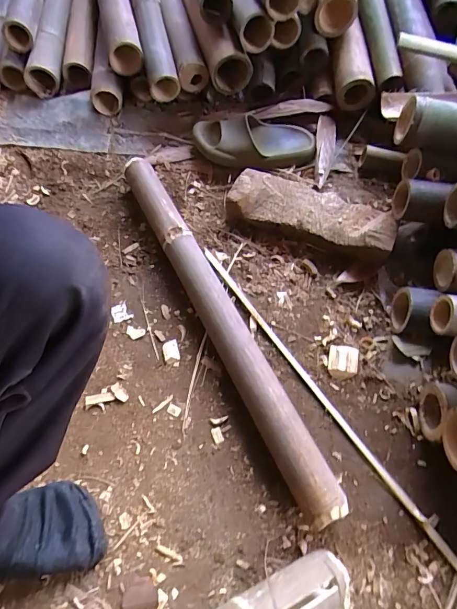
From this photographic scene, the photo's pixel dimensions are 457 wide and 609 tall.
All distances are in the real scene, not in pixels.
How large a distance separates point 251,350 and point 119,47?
646 mm

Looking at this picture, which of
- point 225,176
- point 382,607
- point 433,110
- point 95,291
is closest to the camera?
point 95,291

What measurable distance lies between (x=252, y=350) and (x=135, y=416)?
189mm

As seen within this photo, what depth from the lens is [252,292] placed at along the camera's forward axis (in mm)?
644

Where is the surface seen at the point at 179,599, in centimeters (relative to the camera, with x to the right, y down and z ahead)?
(-5.7, 34.4, 44.5)

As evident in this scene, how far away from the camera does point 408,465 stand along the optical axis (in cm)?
52.3

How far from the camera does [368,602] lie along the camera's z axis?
0.447m

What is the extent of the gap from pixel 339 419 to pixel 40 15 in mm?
957

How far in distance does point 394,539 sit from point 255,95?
32.03 inches

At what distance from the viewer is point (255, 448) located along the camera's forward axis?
526 mm

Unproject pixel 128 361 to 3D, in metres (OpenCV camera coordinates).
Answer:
(-0.153, 0.087, 0.585)

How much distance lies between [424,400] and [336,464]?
15.9cm

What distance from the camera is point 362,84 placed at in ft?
2.501

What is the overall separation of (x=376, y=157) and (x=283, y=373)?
19.14 inches

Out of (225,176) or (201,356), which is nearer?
(201,356)

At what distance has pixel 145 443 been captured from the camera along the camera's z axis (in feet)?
1.713

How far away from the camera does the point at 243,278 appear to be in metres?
0.655

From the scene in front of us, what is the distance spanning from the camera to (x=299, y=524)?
48.3 centimetres

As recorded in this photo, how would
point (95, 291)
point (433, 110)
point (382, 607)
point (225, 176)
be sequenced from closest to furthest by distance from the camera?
point (95, 291) < point (382, 607) < point (433, 110) < point (225, 176)

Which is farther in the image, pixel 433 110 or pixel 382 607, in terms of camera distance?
pixel 433 110

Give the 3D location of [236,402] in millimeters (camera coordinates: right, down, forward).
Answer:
(12, 141, 548)

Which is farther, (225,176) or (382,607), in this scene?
(225,176)

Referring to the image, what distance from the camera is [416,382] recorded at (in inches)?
21.90
